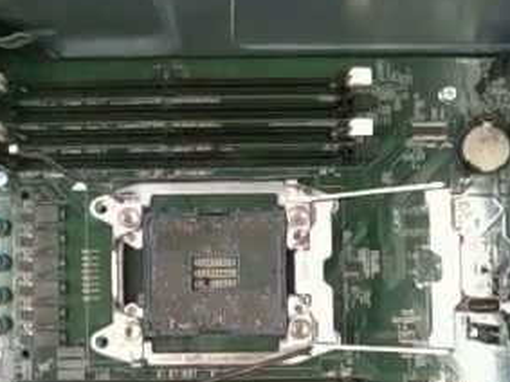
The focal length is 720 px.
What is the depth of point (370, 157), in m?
0.287
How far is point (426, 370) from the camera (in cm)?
29.8
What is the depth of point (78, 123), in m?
0.300
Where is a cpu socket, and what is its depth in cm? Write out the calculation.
Position in the image: (217, 260)
Edge pixels: (110, 273), (323, 273)
Size in the image = 323 - 110 = 213 px
Physical size ≈ 8.7 cm
Depth = focal length × physical size / size in the image = 720 × 8.7 / 213 = 29.4 cm
